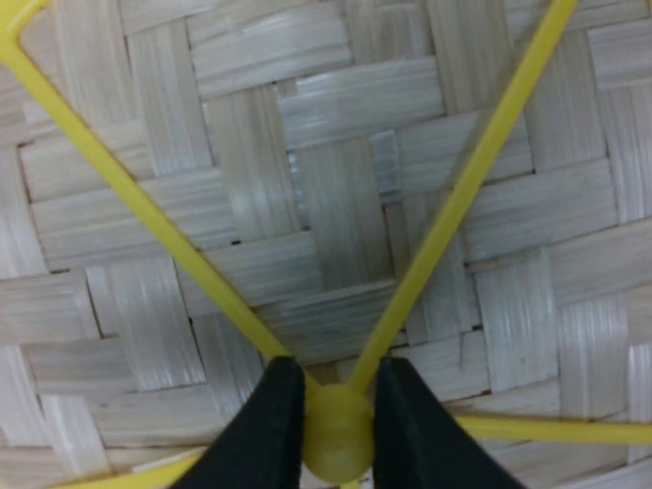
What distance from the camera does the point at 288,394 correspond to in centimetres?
9.8

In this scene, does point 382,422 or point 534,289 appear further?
point 534,289

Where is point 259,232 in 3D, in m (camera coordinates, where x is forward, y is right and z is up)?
(0.129, -0.014, 0.002)

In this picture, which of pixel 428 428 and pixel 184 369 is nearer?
pixel 428 428

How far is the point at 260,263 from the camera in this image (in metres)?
0.130

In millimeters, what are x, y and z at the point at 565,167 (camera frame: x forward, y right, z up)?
(128, 50, 16)

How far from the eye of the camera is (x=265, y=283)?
0.428 ft

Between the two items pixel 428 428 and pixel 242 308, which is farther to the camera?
pixel 242 308

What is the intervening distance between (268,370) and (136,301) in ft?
0.131

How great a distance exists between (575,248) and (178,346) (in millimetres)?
88

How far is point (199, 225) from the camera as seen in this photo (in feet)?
0.425

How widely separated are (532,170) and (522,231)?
0.043 feet

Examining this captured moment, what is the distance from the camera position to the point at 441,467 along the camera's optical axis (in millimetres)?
78

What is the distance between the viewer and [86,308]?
5.24 inches

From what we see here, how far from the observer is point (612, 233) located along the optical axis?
13.0 centimetres

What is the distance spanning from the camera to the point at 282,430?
87 millimetres

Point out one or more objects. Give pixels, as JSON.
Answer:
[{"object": "lid", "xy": [350, 225]}]

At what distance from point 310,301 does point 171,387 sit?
36mm
